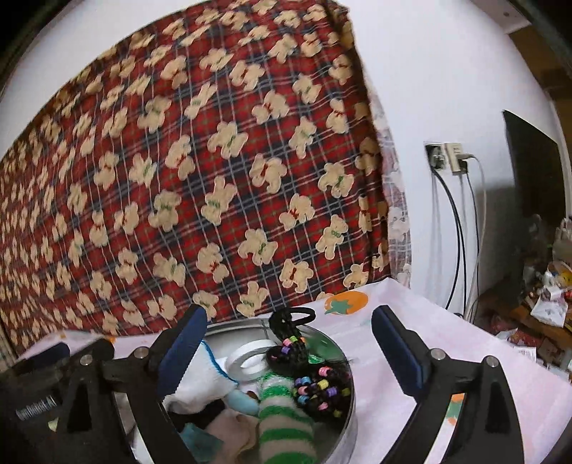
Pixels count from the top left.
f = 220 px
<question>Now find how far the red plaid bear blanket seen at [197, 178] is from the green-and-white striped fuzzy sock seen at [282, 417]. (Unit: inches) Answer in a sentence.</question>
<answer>The vector from the green-and-white striped fuzzy sock seen at [282, 417] to the red plaid bear blanket seen at [197, 178] has a length of 14.8 inches.</answer>
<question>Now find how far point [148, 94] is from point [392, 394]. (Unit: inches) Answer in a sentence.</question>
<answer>The vector from point [392, 394] to point [148, 94] has a length of 24.7 inches.</answer>
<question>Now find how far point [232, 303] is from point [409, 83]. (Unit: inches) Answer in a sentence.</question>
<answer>The vector from point [409, 83] to point [232, 303] has a length of 28.5 inches.</answer>
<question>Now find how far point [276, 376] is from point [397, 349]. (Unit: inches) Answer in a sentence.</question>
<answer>The vector from point [397, 349] to point [276, 376] has a length of 5.7 inches.</answer>
